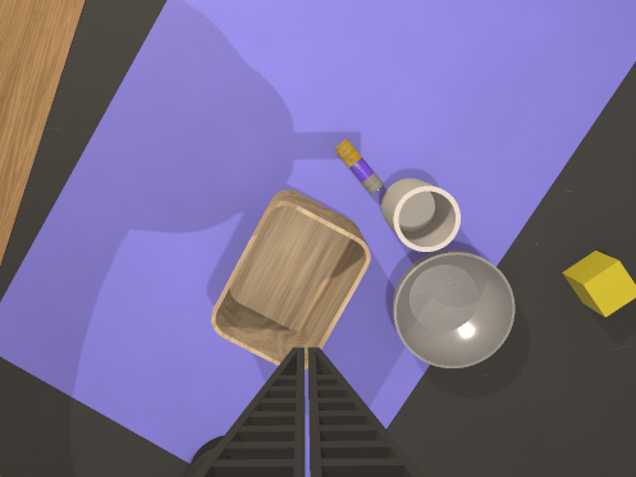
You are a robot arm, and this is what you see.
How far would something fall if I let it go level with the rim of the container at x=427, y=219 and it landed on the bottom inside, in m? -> Roughly 0.061 m
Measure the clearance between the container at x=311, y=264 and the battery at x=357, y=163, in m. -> Roughly 0.029 m
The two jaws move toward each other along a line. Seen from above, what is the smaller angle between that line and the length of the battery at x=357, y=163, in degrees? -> Roughly 51°
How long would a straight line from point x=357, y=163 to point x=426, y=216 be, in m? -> Roughly 0.078 m
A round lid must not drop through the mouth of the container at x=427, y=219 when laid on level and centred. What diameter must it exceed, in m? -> Roughly 0.042 m
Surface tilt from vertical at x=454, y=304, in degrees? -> Roughly 90°
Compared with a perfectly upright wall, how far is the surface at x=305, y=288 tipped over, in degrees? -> Roughly 90°
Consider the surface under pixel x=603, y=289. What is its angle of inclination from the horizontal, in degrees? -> Roughly 0°
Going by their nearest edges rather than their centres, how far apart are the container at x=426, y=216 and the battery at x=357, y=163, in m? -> Roughly 0.007 m
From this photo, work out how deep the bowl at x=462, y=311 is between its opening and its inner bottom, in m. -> Roughly 0.032 m
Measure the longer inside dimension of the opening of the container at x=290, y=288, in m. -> Roughly 0.108 m
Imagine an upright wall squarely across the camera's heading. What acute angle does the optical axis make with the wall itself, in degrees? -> Roughly 12°
